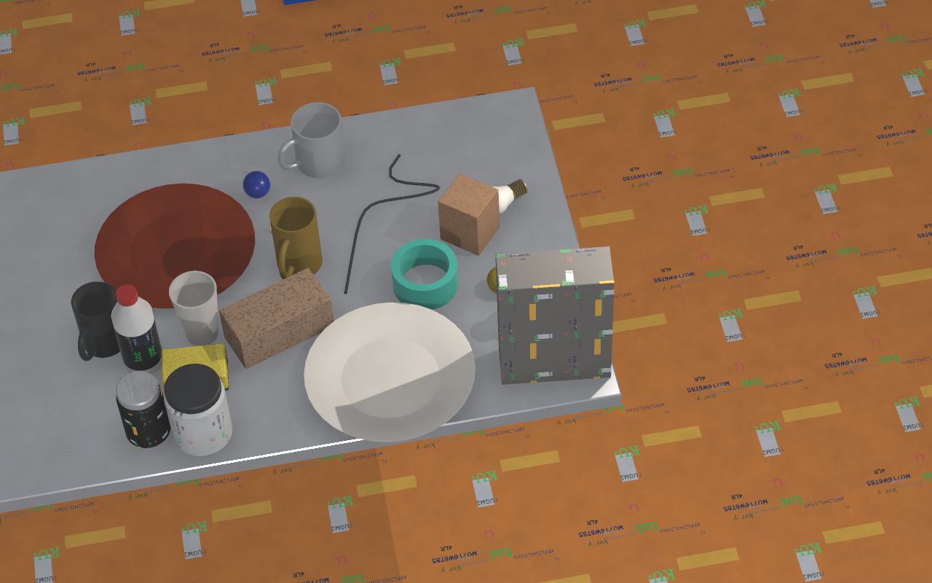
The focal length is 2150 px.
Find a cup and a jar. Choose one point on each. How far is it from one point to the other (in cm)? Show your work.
Cup: at (196, 306), depth ~ 311.2 cm
Jar: at (143, 409), depth ~ 301.8 cm
Offset in the image plane ~ 15.7 cm
Depth offset = 311.2 - 301.8 = 9.4 cm
Straight-line distance = sqrt(offset in the image plane**2 + depth offset**2) = sqrt(15.7**2 + 9.4**2) = 18.3 cm
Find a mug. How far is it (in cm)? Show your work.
Location: (316, 141)
Opposite edges: (306, 175), (327, 104)
Size in the image = sqrt((327 - 306)**2 + (175 - 104)**2) = 74 px
Actual size ~ 11.5 cm
Depth = focal length * actual size / size in the image = 2150 * 11.5 / 74 = 334.1 cm
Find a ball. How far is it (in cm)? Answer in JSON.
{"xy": [256, 184], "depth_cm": 334.1}
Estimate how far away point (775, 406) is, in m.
4.203
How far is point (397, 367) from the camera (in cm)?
315.9
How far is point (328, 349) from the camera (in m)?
3.171
